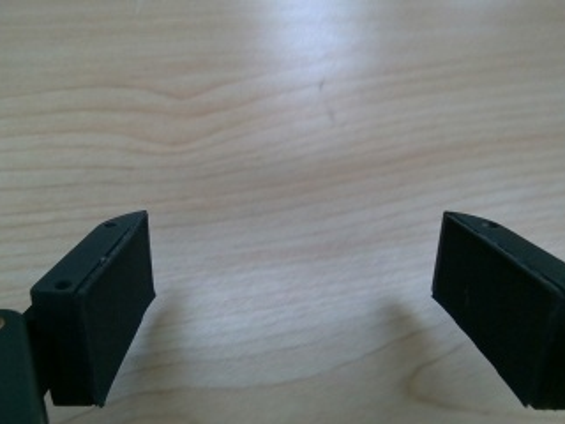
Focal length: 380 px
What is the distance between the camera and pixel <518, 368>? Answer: It's roughly 0.071 m from the lens.
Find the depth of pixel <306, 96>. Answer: About 0.158 m.
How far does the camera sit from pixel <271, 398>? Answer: About 0.100 m.
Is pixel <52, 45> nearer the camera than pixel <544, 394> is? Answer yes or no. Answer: no
